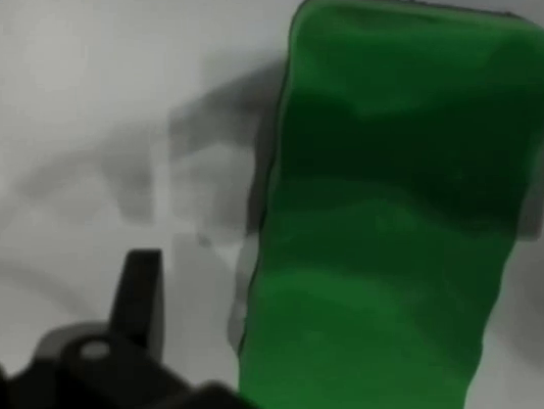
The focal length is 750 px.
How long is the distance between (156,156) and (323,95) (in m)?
0.044

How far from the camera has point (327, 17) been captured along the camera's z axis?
0.155 m

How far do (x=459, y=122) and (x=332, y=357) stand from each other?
65 mm

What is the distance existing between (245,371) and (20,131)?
0.080 m

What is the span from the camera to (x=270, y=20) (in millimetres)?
166

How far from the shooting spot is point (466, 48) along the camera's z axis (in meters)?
0.156

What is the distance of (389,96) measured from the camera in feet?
0.523

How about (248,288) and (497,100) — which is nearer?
(497,100)

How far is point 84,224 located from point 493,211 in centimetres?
9.7

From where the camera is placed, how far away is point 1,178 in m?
0.180

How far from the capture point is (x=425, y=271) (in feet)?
0.577

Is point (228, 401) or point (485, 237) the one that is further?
point (485, 237)

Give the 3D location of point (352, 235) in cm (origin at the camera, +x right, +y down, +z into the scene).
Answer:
(1.8, 0.7, 17.2)

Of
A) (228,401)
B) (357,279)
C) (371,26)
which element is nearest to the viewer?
(228,401)

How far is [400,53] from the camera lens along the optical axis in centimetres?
15.6

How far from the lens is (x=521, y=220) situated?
0.609 feet

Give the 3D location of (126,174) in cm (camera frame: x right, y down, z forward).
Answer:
(-3.6, -0.7, 18.0)

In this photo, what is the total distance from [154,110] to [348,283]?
2.40 inches

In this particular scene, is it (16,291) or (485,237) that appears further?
(16,291)

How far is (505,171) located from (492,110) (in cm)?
1.4

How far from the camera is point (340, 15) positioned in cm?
15.5

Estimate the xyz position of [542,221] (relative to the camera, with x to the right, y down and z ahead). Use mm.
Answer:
(65, 4, 186)

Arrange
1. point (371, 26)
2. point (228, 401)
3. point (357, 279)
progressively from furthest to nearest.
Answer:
point (357, 279), point (371, 26), point (228, 401)
